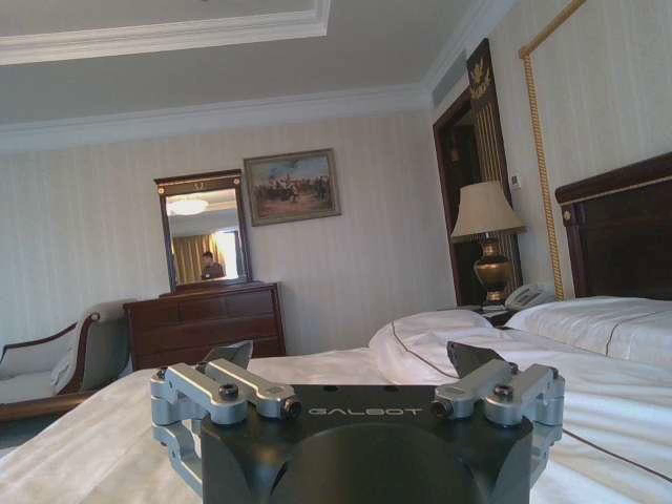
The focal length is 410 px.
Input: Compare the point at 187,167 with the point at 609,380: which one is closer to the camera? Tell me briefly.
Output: Going with the point at 609,380.
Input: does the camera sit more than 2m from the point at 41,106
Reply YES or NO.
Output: YES
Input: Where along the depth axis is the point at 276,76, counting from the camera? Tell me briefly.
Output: It's 3.22m away.
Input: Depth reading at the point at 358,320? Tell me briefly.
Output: The depth is 3.66m.
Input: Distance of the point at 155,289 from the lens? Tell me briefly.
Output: Looks like 3.53m.
